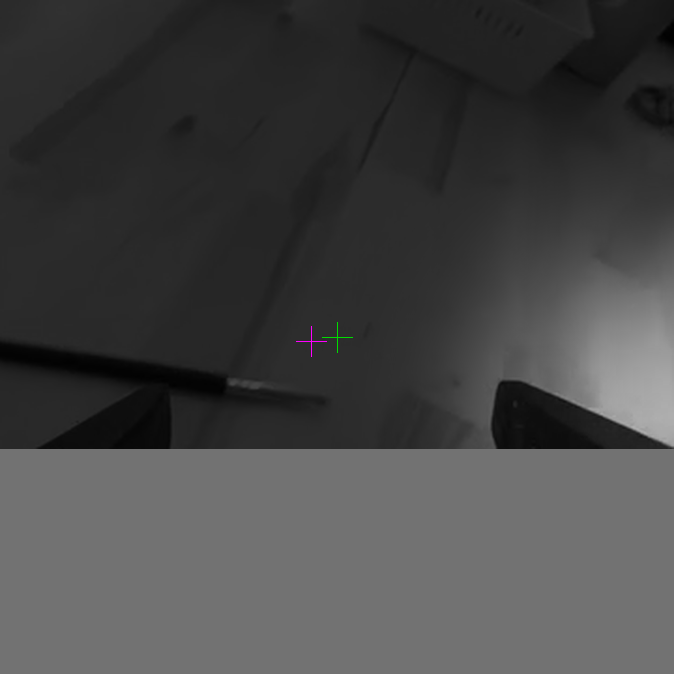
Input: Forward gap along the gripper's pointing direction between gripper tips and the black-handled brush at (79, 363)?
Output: 2.8 inches.
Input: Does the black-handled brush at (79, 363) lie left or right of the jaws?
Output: Left.
